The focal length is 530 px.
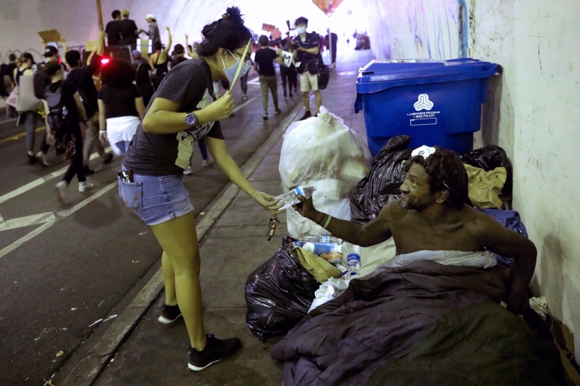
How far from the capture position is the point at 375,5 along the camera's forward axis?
65.4 feet

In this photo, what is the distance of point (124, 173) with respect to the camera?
2.72 m

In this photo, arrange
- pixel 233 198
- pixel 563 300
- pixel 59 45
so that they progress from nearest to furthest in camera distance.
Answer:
pixel 563 300, pixel 233 198, pixel 59 45

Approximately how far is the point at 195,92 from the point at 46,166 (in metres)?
6.81

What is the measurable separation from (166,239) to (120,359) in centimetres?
94

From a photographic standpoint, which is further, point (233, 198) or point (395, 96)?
point (233, 198)

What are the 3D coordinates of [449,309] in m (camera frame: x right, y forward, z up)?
(0.64, 2.13, -0.47)

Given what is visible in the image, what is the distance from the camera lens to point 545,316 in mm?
2811

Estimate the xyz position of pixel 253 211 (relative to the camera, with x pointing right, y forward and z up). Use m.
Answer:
(-0.38, 5.42, -0.19)

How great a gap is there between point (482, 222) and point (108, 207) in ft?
15.7

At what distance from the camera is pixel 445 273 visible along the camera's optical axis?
2328 millimetres

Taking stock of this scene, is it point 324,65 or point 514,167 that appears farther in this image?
point 324,65

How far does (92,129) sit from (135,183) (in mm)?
5190

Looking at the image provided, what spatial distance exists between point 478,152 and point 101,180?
517 cm

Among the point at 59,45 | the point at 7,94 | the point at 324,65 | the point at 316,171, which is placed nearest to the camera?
the point at 316,171

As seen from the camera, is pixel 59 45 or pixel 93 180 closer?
pixel 93 180

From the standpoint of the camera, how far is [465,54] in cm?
523

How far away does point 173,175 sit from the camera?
2756mm

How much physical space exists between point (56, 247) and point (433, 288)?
4.06 meters

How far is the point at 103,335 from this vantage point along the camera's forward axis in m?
3.46

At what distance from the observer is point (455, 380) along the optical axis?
189 cm

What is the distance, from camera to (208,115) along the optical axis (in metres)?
2.54

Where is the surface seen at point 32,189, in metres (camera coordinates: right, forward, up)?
(-3.52, 7.20, 0.04)
